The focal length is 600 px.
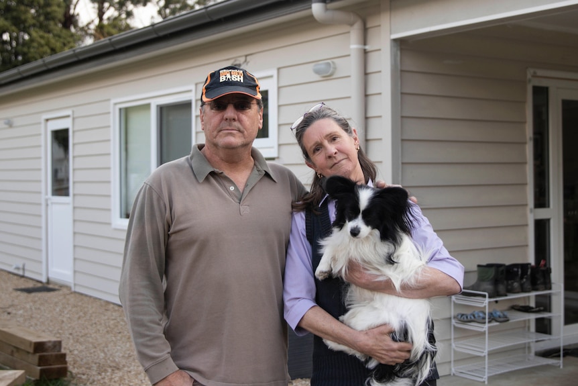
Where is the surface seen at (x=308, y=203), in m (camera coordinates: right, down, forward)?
(0.07, 0.04, 2.31)

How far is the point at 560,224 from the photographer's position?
18.5ft

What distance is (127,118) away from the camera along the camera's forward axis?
7.89m

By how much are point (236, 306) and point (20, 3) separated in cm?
2092

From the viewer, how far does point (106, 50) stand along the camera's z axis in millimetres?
7312

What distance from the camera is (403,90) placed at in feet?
15.0

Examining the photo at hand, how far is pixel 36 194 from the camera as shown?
9.80 metres

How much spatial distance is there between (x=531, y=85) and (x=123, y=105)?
4930 mm

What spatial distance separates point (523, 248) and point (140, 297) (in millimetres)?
4155

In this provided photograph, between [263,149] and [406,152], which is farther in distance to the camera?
[263,149]

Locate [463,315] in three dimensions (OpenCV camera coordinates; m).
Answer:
(1.40, 0.98, 4.84)

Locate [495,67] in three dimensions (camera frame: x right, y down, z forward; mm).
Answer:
(1736, -1056, 5070)

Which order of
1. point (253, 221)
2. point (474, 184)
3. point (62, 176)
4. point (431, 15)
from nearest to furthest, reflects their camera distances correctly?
point (253, 221), point (431, 15), point (474, 184), point (62, 176)

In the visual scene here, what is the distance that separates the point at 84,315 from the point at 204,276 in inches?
223

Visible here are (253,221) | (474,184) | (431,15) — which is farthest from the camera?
(474,184)

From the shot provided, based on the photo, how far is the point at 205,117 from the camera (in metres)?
2.32

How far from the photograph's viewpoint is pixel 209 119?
2.29m

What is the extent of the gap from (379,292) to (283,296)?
1.17 ft

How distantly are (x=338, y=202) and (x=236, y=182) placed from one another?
1.33 ft

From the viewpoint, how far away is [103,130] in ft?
26.6

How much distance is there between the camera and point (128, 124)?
7879mm

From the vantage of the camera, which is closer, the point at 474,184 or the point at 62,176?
the point at 474,184

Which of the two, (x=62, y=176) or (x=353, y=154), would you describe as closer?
(x=353, y=154)
